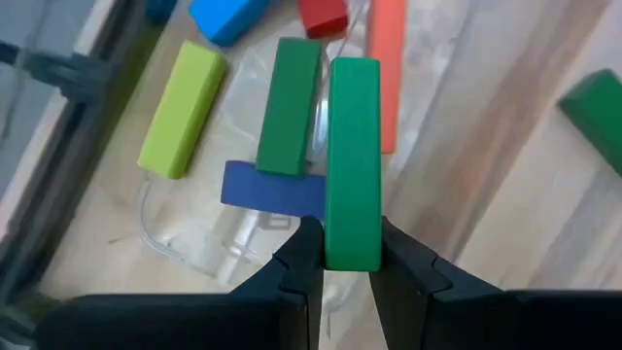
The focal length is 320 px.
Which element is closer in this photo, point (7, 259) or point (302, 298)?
point (302, 298)

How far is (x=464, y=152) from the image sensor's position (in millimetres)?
183

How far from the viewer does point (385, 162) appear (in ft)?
0.610

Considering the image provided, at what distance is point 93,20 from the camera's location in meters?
0.180

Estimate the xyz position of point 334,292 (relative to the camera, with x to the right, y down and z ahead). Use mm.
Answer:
(13, 69, 191)

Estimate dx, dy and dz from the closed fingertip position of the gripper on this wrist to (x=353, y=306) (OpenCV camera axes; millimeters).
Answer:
(14, 60, 83)

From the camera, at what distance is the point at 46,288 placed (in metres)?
0.206

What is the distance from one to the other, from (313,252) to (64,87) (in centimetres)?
18.7

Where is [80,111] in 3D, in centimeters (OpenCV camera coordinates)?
(-13.5, -3.9, 18.0)

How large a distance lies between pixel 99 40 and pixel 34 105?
0.176 ft

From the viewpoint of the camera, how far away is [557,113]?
178mm

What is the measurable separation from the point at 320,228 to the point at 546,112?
164 mm

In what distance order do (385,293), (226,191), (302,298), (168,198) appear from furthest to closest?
(168,198), (226,191), (385,293), (302,298)

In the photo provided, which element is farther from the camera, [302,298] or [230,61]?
[230,61]

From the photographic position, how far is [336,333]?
0.636 feet

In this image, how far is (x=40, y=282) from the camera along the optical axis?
0.204 m

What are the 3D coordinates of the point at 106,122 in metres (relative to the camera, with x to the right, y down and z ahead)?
(-0.125, -0.034, 0.188)

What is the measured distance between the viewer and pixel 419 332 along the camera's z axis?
63mm

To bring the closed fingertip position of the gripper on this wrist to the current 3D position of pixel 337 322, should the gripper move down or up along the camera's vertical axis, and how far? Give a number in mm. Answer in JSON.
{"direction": "down", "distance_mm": 70}

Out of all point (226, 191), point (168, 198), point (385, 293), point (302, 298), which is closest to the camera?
point (302, 298)

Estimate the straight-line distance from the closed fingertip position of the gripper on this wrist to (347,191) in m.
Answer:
0.030

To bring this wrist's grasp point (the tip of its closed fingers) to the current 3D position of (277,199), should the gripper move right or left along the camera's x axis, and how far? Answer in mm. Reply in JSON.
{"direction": "left", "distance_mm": 30}

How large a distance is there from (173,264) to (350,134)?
0.534 feet

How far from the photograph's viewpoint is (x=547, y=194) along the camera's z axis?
181 millimetres

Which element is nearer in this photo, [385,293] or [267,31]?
[385,293]

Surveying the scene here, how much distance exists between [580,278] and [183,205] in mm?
241

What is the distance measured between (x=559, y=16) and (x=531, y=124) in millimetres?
62
